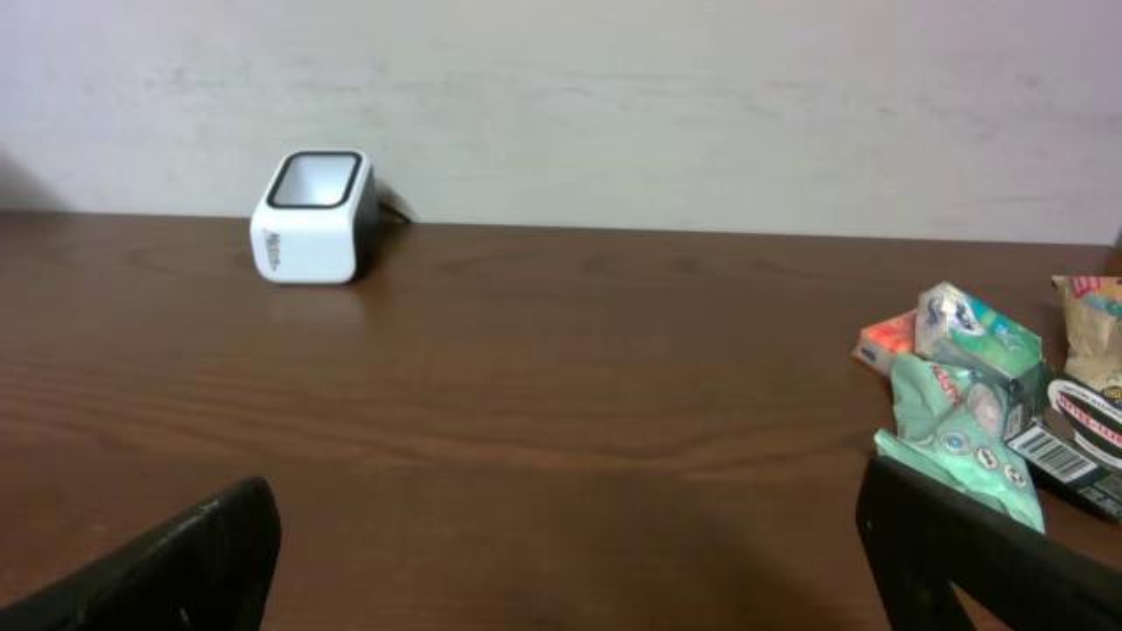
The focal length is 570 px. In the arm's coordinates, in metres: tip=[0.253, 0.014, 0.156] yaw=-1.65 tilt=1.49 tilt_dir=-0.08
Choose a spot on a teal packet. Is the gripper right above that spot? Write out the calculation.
Teal packet: pixel (952, 404)
Where the gripper would land: below the picture
Gap right in the picture ≈ 0.221 m
Gap up in the picture ≈ 0.186 m
Picture right, in the arm's axes = (cos(yaw), sin(yaw)) = (cos(-1.65), sin(-1.65)) = (-0.079, -0.997)
Picture up, in the arm's axes = (-sin(yaw), cos(yaw)) = (0.997, -0.079)
Move = gap right × picture right + gap up × picture up = 0.221 × (-0.079, -0.997) + 0.186 × (0.997, -0.079) = (0.168, -0.235) m
Goal = tip + move = (0.253, 0.014) + (0.168, -0.235) = (0.421, -0.221) m
Length of the move = √(0.168² + (-0.235)²) = 0.289 m
Lined up (within 0.02 m)? 0.289 ≥ 0.02, so no
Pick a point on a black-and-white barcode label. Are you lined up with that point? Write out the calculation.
Black-and-white barcode label: pixel (1038, 446)
Where the gripper would land: below the picture
Gap right in the picture ≈ 0.240 m
Gap up in the picture ≈ 0.148 m
Picture right, in the arm's axes = (cos(yaw), sin(yaw)) = (cos(-1.65), sin(-1.65)) = (-0.079, -0.997)
Picture up, in the arm's axes = (-sin(yaw), cos(yaw)) = (0.997, -0.079)
Move = gap right × picture right + gap up × picture up = 0.240 × (-0.079, -0.997) + 0.148 × (0.997, -0.079) = (0.129, -0.251) m
Goal = tip + move = (0.253, 0.014) + (0.129, -0.251) = (0.382, -0.237) m
Length of the move = √(0.129² + (-0.251)²) = 0.282 m
Lined up (within 0.02 m)? 0.282 ≥ 0.02, so no
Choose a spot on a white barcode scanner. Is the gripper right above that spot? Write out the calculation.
White barcode scanner: pixel (312, 221)
Where the gripper would land: below the picture
Gap right in the picture ≈ -0.203 m
Gap up in the picture ≈ 0.377 m
Picture right, in the arm's axes = (cos(yaw), sin(yaw)) = (cos(-1.65), sin(-1.65)) = (-0.079, -0.997)
Picture up, in the arm's axes = (-sin(yaw), cos(yaw)) = (0.997, -0.079)
Move = gap right × picture right + gap up × picture up = -0.203 × (-0.079, -0.997) + 0.377 × (0.997, -0.079) = (0.392, 0.173) m
Goal = tip + move = (0.253, 0.014) + (0.392, 0.173) = (0.645, 0.187) m
Length of the move = √(0.392² + 0.173²) = 0.428 m
Lined up (within 0.02 m)? 0.428 ≥ 0.02, so no
